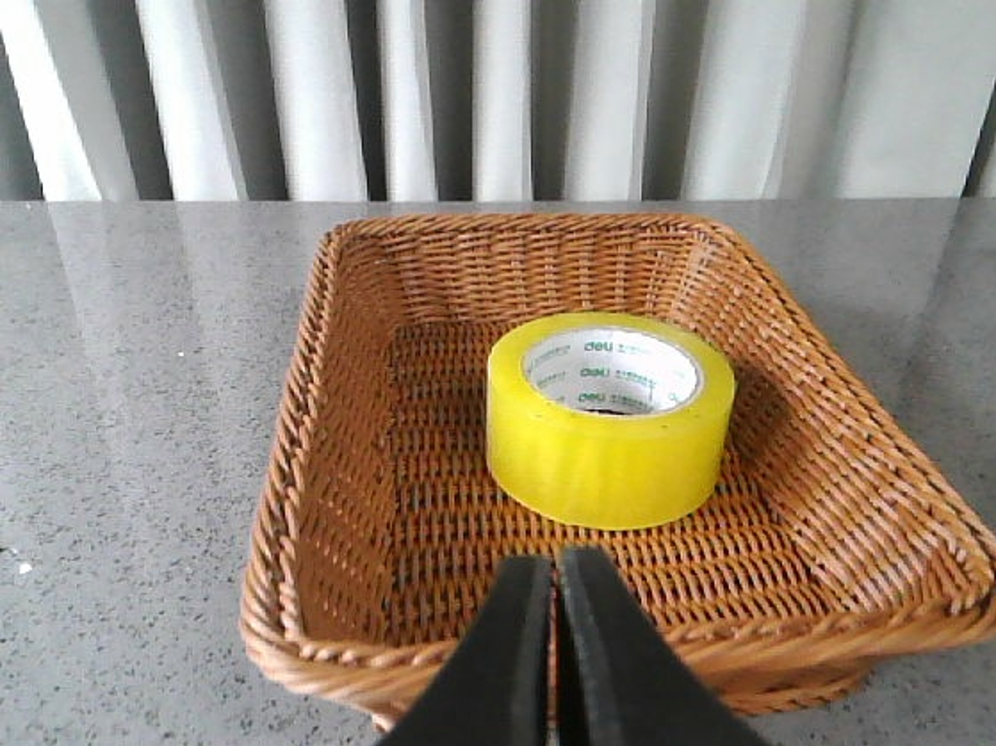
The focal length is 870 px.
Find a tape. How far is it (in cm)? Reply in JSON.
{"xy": [595, 383], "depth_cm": 43.3}
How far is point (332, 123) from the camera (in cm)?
68.8
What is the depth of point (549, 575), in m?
0.107
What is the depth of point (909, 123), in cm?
75.7
